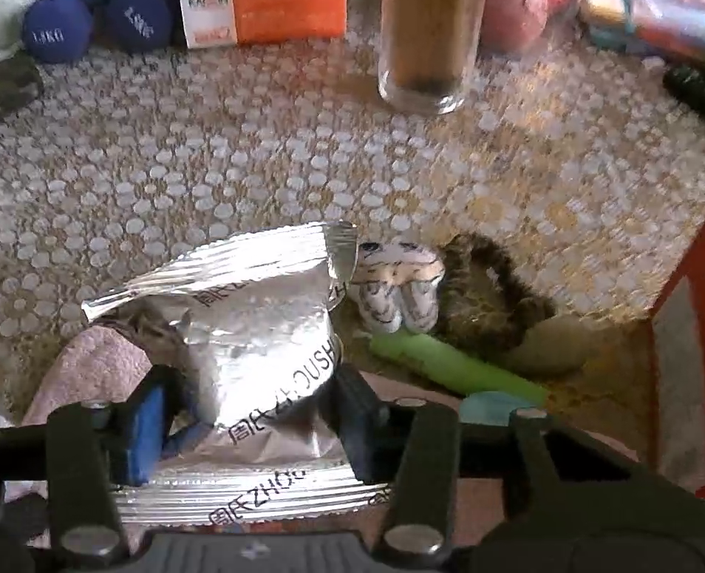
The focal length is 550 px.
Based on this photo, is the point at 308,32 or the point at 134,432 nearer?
the point at 134,432

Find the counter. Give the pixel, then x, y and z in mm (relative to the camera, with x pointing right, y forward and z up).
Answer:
(184, 167), at (-106, 333, 75)

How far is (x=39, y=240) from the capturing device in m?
0.291

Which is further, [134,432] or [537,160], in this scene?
[537,160]

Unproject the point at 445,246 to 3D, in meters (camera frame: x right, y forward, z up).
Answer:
(0.050, 0.289, 0.020)

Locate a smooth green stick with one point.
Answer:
(450, 366)

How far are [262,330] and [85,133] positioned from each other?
0.307 metres

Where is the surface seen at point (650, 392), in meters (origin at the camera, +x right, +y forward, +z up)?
(0.155, 0.251, -0.055)

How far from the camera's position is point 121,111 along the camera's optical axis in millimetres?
369

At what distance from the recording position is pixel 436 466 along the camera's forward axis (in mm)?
76

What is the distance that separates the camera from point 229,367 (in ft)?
0.398

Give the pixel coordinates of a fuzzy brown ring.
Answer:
(494, 285)

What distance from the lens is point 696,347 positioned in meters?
0.213

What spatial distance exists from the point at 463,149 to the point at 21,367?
0.298m

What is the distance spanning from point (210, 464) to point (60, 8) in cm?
43.1

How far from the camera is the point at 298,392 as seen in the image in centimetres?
12.5

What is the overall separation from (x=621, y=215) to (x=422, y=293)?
17.2 cm

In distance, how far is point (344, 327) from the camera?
269 mm

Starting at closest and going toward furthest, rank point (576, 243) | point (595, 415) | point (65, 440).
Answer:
point (65, 440), point (595, 415), point (576, 243)

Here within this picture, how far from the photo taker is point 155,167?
0.332m

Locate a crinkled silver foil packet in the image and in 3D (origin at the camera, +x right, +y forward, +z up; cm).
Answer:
(251, 336), at (-2.3, 12.5, -1.2)
